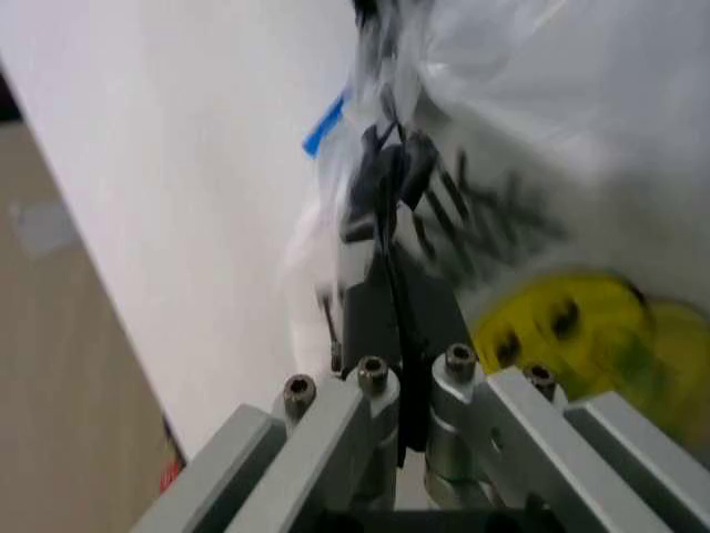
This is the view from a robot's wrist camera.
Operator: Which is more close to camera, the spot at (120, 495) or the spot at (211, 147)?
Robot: the spot at (211, 147)
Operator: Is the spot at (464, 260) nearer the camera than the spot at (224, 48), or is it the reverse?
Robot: the spot at (464, 260)
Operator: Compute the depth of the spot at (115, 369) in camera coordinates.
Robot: 187.9 centimetres
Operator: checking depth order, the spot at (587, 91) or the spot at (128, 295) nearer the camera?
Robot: the spot at (587, 91)
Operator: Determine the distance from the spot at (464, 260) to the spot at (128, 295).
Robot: 68.5 centimetres
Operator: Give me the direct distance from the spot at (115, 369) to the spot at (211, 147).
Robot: 189.0 centimetres
